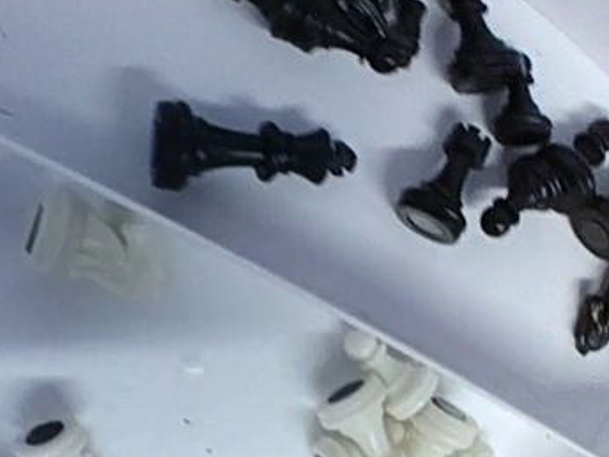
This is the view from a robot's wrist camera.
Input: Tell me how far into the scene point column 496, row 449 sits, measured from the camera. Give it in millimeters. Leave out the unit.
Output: 165
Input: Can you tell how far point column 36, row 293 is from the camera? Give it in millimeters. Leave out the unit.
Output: 131
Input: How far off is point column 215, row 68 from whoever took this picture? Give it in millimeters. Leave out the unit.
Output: 137
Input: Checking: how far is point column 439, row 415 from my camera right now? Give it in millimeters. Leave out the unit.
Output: 144
